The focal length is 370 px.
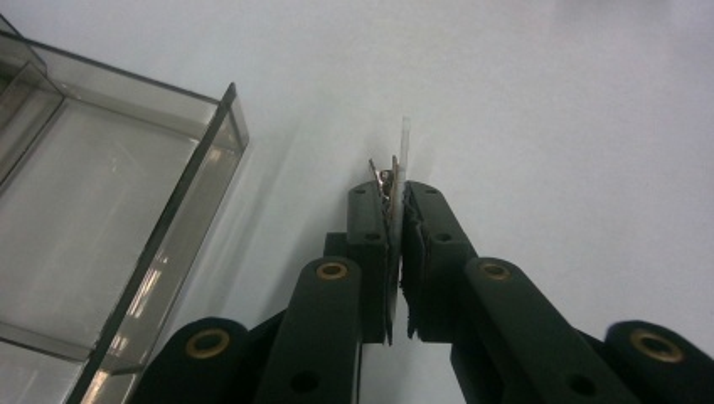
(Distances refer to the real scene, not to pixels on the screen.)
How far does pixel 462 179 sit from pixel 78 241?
0.130 metres

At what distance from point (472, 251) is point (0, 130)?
0.156 m

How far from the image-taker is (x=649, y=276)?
0.128 m

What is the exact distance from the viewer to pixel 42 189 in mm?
118

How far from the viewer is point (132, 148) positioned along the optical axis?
4.99 inches

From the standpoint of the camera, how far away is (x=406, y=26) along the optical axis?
160 millimetres

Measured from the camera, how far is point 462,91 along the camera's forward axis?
15.0cm

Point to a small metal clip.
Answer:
[383, 177]

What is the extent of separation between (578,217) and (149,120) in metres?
0.160

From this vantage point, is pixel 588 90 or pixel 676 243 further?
pixel 588 90

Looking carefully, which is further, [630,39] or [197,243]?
[630,39]

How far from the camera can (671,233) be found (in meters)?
0.136

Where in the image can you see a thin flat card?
[404,154]

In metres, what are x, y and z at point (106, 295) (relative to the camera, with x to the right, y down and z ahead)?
(-0.075, 0.028, 0.109)

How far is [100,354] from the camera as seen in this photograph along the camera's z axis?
0.254 ft

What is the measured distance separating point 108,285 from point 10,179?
0.051 metres

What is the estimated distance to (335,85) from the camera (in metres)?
0.145

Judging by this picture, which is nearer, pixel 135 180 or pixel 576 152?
pixel 135 180

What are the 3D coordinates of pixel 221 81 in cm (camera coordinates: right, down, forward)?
(-5.2, -4.7, 14.1)
